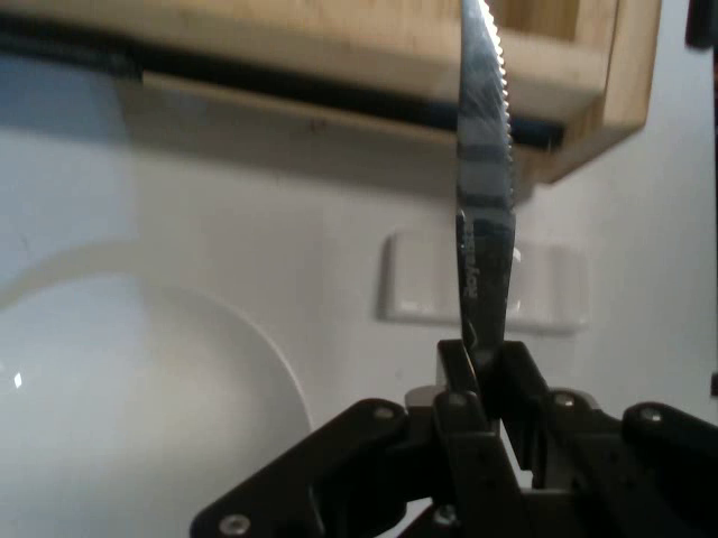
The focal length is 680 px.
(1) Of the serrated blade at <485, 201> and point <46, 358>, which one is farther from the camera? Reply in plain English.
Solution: That's point <46, 358>.
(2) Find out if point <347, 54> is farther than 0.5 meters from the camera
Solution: no
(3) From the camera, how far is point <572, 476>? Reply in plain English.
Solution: About 0.11 meters from the camera.
